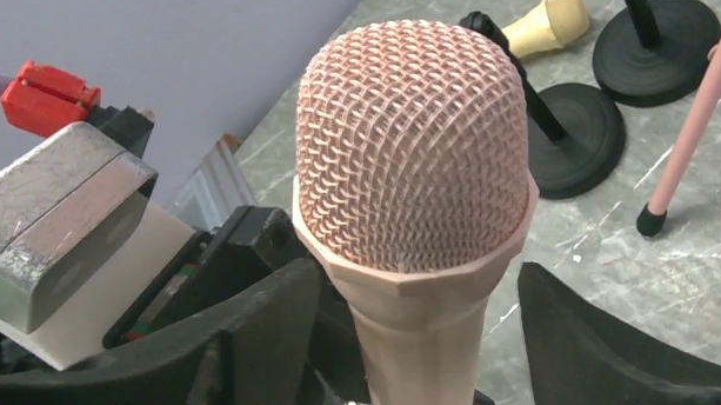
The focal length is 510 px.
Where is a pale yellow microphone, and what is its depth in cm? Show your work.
Position in the image: (552, 25)
Opposite edges: (537, 6), (558, 49)
Span in the image = √((558 - 537)² + (49 - 6)²) = 48 px
True span ≈ 4.6 cm
Depth = focal length × true span / span in the image = 510 × 4.6 / 48 = 48.9 cm
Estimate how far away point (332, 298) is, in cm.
19.6
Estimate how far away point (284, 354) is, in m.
0.12
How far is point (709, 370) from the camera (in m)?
0.07
